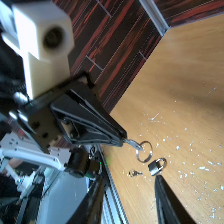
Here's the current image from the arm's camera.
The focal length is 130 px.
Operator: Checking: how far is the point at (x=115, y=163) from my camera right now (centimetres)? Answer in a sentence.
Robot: From the lens, the point at (x=115, y=163) is about 49.4 cm away.
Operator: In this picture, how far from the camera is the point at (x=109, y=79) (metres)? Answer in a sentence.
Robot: From the viewpoint of this photo, the point at (x=109, y=79) is 0.758 m away.
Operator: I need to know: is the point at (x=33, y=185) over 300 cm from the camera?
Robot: nope
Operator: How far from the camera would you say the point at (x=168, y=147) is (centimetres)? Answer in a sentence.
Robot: The distance between the lens and the point at (x=168, y=147) is 34.4 cm.
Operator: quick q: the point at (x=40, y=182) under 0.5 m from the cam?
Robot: nope
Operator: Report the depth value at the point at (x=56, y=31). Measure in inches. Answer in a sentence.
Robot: The point at (x=56, y=31) sits 4.1 in from the camera.
